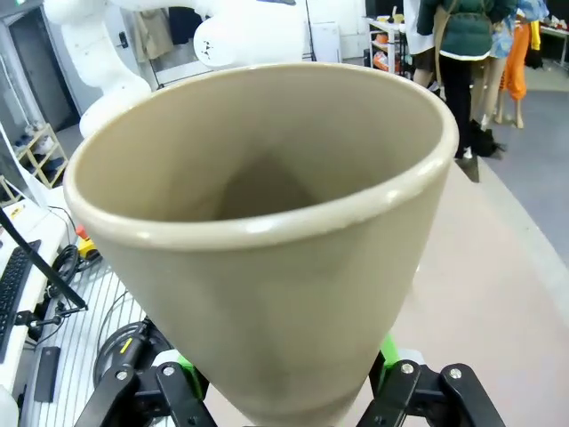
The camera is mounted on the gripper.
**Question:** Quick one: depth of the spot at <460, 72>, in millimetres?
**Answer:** The depth is 1507 millimetres.

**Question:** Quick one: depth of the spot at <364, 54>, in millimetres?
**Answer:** The depth is 3377 millimetres.

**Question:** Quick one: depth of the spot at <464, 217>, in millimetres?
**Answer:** The depth is 547 millimetres.

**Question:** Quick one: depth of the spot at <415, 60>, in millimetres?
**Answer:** The depth is 1955 millimetres.

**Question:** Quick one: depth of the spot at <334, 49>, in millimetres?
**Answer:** The depth is 3444 millimetres.

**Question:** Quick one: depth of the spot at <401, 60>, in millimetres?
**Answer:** The depth is 2453 millimetres.

